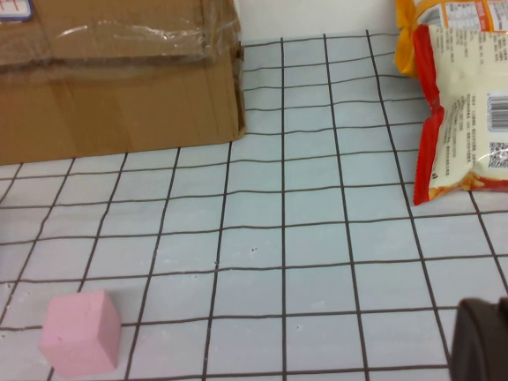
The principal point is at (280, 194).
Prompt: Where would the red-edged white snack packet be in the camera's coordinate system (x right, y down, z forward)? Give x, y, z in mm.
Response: [157, -81, 400]

